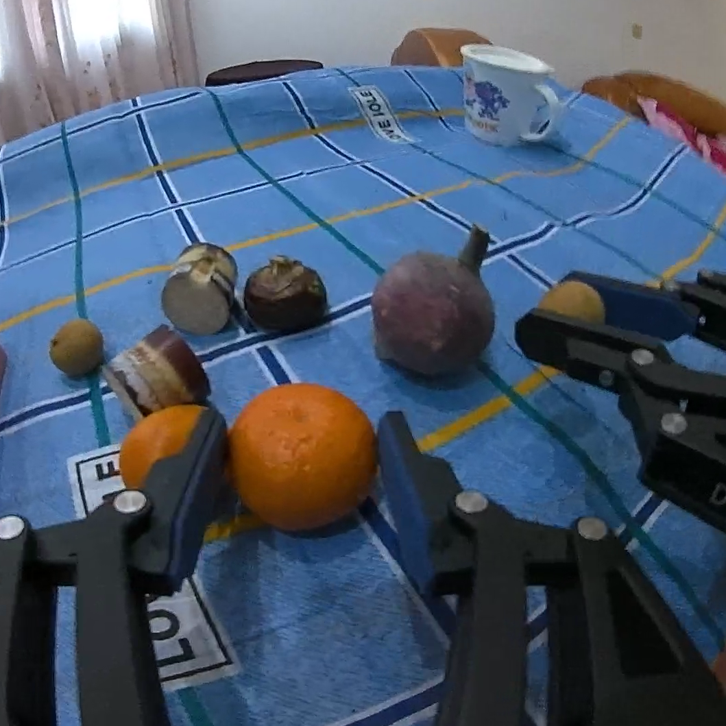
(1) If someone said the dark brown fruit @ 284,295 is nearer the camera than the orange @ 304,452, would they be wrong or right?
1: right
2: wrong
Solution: 2
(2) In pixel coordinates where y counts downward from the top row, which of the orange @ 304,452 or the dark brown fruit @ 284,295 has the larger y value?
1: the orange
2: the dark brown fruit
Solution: 1
